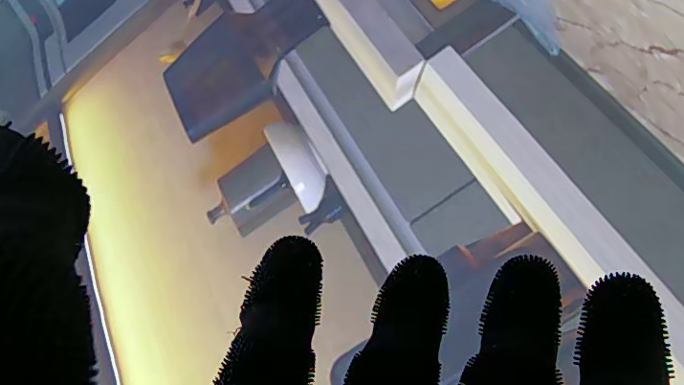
[request] Depth reading at the surface at 541,241? No need to be exact. Tell me briefly.
[reply] Depth: 488 millimetres.
[request] For the surface at 397,95 and the surface at 636,182, which is farther from the camera? Answer in a sentence.
[reply] The more distant is the surface at 397,95.
[request] Out of the surface at 141,24 and the surface at 120,286, which is closer in? Tell me briefly.
[reply] The surface at 120,286, it seems.
[request] I'm trying to tell which is farther from the camera, the surface at 287,154 or the surface at 219,31. Answer in a sentence.
[reply] It's the surface at 219,31.
[request] what's the real distance the surface at 636,182 to the surface at 219,31
No need to be exact. Tell me briefly.
[reply] About 602 millimetres apart.
[request] Please estimate how far the surface at 397,95 lies from the surface at 141,24. No need to be exact. Tell me briefly.
[reply] Roughly 509 millimetres.
